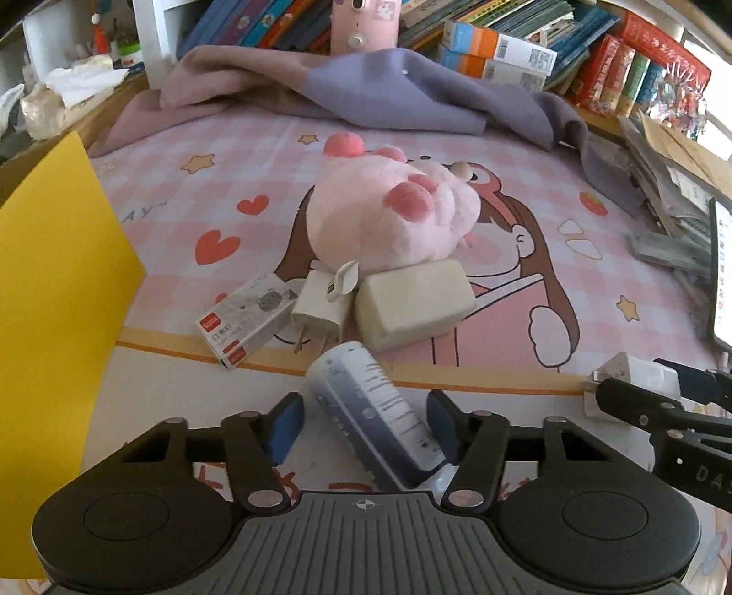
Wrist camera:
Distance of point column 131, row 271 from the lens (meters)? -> It's 0.184m away.
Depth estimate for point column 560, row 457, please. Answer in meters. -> It's 0.069m away.
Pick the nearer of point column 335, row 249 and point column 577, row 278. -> Point column 335, row 249 is closest.
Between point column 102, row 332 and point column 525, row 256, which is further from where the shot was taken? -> Looks like point column 525, row 256.
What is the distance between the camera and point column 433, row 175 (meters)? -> Approximately 0.172m.
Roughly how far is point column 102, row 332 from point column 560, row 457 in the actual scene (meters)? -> I get 0.225m.
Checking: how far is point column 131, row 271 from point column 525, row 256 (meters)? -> Around 0.280m.
